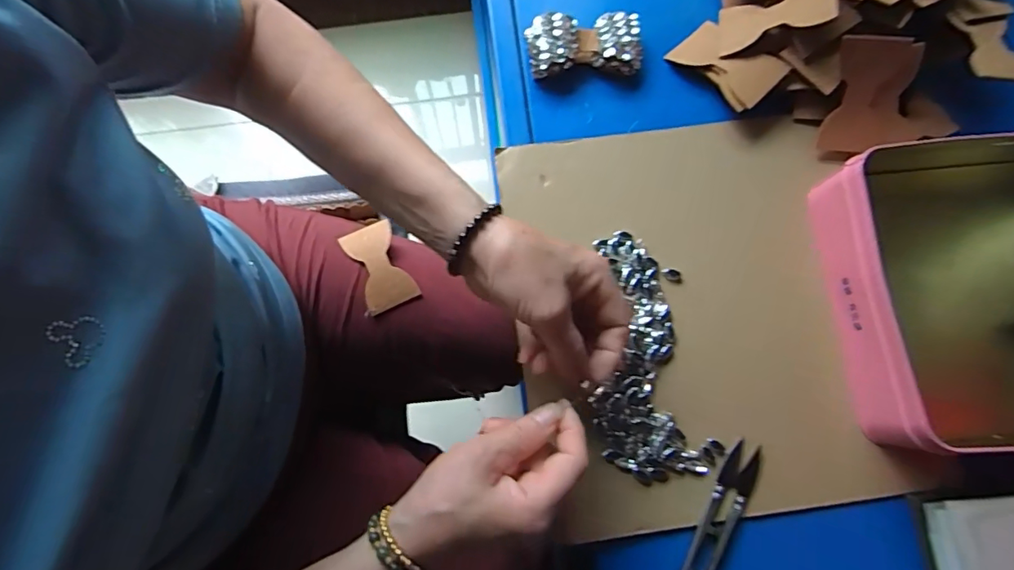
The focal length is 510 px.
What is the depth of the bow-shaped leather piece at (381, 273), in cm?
45.8
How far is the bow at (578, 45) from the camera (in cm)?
41.4
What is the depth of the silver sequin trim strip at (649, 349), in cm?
36.6
